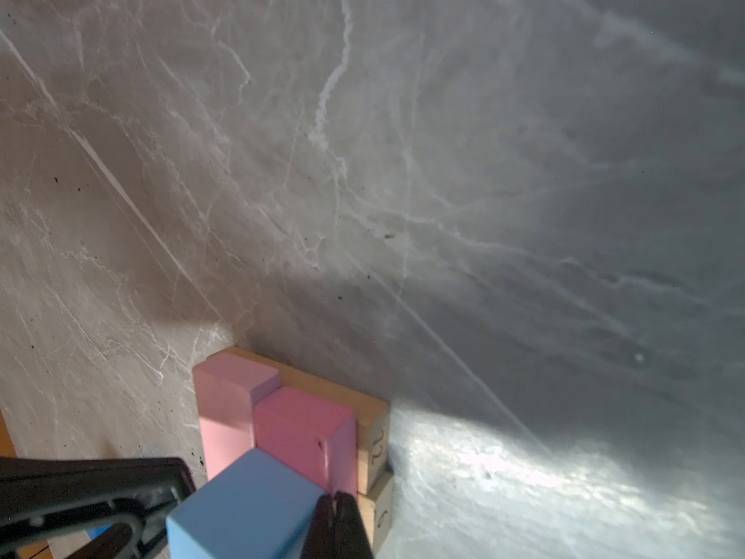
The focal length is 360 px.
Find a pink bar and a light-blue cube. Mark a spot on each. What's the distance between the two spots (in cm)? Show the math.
Pink bar: at (306, 434), depth ≈ 9.8 cm
Light-blue cube: at (239, 527), depth ≈ 8.7 cm
Gap across the image ≈ 2.3 cm
Depth gap = 9.8 − 8.7 = 1.1 cm
Total distance = √(gap across the image² + depth gap²) = √(2.3² + 1.1²) = 2.5 cm
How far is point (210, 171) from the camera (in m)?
0.138
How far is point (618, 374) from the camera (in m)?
0.080
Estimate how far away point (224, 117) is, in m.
0.127
